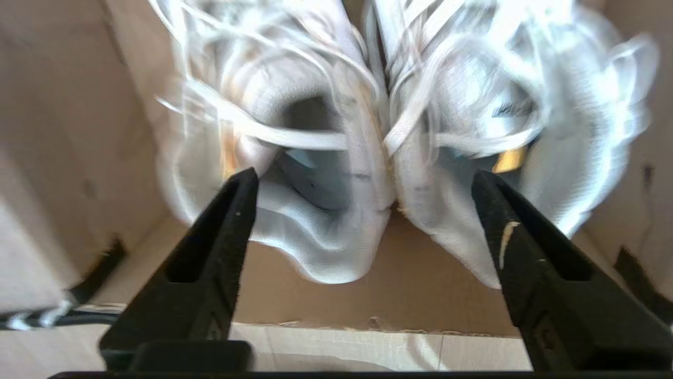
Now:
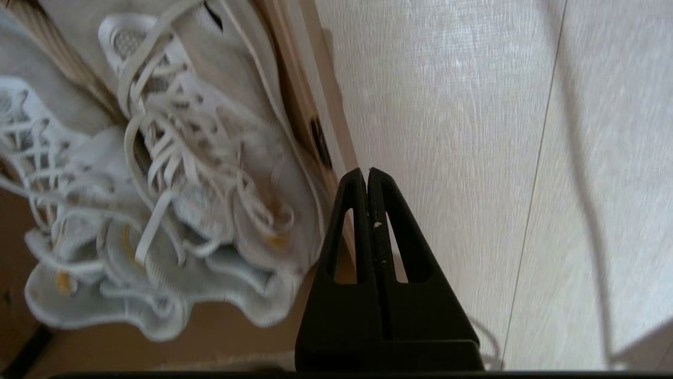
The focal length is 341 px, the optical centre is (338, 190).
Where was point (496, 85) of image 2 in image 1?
out of view
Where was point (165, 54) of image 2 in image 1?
out of view
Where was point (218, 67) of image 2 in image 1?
out of view
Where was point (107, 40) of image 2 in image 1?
out of view
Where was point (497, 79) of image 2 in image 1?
out of view
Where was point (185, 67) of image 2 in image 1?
out of view
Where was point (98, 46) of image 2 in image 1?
out of view
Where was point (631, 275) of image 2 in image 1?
out of view
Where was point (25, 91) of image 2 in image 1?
out of view
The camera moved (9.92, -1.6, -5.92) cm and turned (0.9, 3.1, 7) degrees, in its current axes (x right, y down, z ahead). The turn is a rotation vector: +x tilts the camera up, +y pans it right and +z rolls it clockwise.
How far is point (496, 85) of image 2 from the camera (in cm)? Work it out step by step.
Match in image 1: out of view, so can't triangulate
Depth ≈ 27.4 cm
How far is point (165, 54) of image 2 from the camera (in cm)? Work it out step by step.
Match in image 1: out of view, so can't triangulate
Depth ≈ 21.0 cm
